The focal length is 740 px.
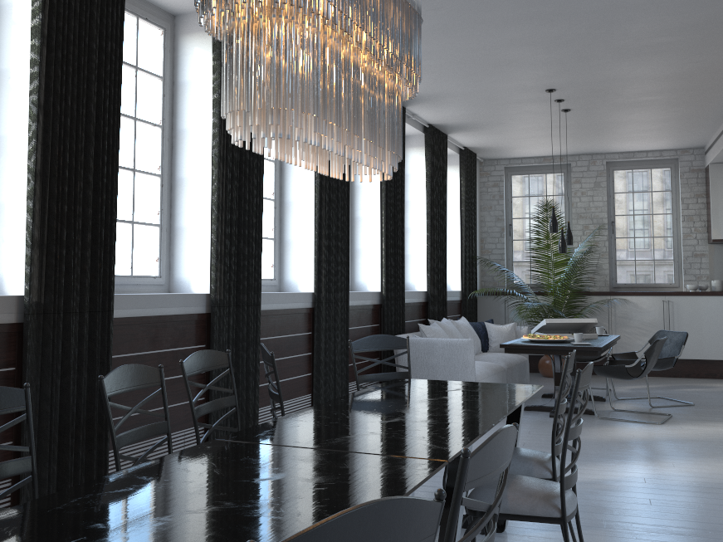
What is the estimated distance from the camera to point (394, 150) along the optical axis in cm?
278

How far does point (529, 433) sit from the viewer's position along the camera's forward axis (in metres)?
6.42

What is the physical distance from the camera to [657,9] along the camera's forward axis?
5378 mm

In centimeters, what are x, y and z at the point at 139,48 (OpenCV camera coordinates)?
(-149, -150, 487)

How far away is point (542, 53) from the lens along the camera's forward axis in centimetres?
639

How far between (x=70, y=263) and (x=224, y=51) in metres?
1.98

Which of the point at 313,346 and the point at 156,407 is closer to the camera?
the point at 156,407

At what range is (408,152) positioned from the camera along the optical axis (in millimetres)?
9374

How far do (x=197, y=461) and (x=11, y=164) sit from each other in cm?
212

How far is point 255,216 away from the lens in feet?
17.8

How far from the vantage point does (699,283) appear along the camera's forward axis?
35.4 ft

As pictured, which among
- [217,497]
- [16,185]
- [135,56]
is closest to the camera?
[217,497]

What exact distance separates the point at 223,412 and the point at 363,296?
2.64 m

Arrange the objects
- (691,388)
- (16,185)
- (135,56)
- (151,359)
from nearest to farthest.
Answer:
(16,185) → (151,359) → (135,56) → (691,388)

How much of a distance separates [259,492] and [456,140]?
8705 mm

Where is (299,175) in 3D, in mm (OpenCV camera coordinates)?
(-554, -849, 6499)

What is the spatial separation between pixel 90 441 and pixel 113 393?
4.45 feet

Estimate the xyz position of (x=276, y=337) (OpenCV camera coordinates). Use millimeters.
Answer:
(-672, 519, 5809)

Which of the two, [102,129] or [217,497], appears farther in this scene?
[102,129]

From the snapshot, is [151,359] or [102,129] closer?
[102,129]

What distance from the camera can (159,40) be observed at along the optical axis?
199 inches

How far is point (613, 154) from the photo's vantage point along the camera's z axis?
1117 centimetres

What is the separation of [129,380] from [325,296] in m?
3.70
